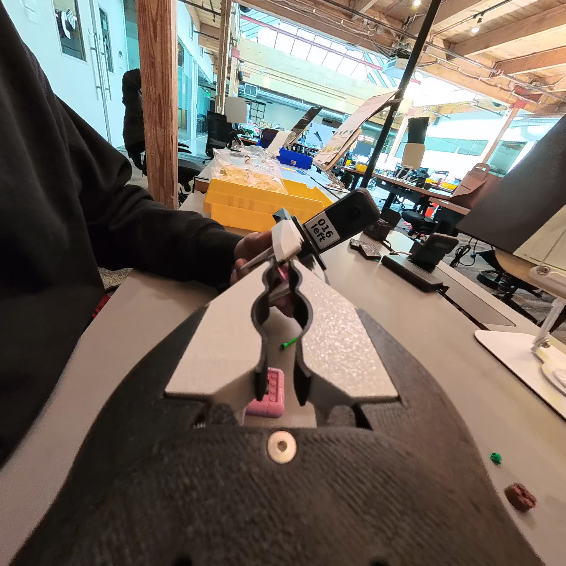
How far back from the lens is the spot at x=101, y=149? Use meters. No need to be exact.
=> Looks like 0.32 m.
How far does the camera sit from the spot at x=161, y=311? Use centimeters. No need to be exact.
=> It's about 29 cm away.
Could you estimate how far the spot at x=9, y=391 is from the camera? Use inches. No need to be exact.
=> Roughly 7 in from the viewpoint.
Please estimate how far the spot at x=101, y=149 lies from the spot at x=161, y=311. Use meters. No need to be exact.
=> Best guess: 0.24 m.
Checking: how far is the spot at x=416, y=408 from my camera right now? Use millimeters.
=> Close to 61 mm.
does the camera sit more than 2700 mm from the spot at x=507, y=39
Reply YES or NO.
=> YES
